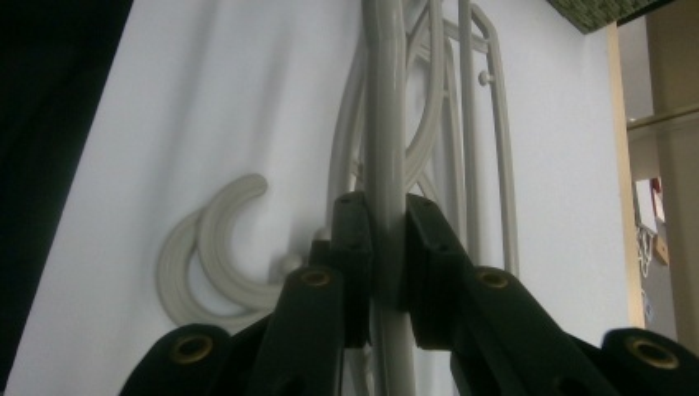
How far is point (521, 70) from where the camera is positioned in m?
0.346

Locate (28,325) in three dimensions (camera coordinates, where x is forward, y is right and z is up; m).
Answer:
(0.133, -0.120, -0.048)

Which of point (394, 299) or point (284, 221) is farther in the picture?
point (284, 221)

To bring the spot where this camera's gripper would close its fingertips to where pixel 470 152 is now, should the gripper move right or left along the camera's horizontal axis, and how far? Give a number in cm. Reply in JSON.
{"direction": "right", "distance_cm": 8.7}

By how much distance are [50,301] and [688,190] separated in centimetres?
169.8

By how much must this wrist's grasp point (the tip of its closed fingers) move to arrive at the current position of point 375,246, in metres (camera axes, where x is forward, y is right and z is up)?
(-0.020, -0.002, -0.006)

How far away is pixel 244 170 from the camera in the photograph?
18.7 centimetres

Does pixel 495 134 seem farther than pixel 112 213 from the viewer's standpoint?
Yes

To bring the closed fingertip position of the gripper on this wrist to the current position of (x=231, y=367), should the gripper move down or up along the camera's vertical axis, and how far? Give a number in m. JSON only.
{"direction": "down", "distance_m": 0.020}

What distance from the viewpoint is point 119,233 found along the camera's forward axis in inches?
6.02

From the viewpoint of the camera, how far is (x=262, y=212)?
189 mm

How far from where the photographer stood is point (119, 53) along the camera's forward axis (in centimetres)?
16.2

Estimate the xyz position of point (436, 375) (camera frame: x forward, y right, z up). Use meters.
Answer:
(0.235, 0.057, -0.117)

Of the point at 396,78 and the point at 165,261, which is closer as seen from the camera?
the point at 396,78

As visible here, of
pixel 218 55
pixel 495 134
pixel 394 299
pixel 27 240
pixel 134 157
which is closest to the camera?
pixel 394 299

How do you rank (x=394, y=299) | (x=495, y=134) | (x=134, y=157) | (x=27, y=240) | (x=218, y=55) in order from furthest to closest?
1. (x=495, y=134)
2. (x=218, y=55)
3. (x=134, y=157)
4. (x=27, y=240)
5. (x=394, y=299)

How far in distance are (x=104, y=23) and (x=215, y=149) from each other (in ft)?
0.237

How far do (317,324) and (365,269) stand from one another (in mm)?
20

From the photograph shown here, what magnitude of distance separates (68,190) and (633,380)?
0.609 ft

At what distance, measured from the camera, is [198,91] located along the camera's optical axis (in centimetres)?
17.9

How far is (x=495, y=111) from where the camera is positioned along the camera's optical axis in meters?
0.308

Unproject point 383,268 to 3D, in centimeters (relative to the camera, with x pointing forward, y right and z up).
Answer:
(9.1, 0.9, -1.8)

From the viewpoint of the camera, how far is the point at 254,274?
18.2 centimetres

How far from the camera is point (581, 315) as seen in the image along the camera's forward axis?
0.343 m

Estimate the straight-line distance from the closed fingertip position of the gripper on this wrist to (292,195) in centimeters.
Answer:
9.6

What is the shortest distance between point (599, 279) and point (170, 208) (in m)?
0.409

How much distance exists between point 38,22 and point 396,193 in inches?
6.80
